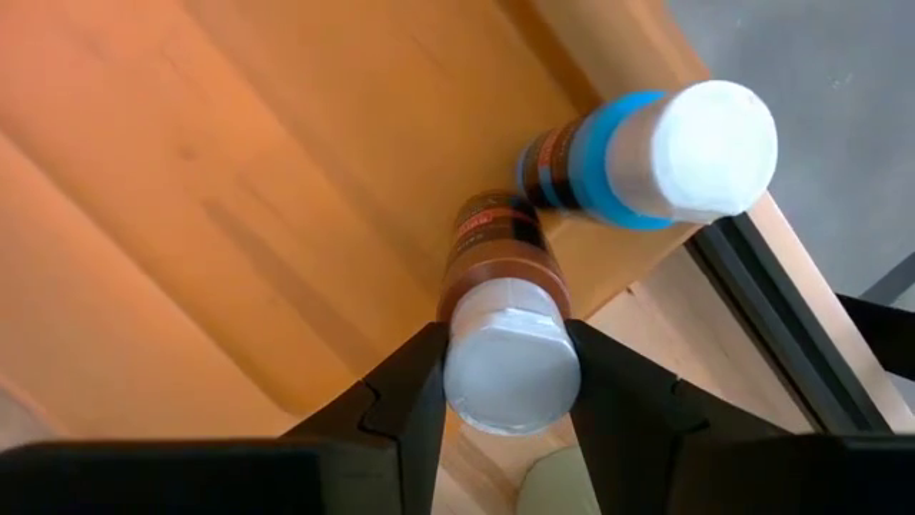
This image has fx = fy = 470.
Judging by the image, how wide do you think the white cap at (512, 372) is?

about 2.4 cm

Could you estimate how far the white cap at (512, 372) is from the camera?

about 8.9 cm

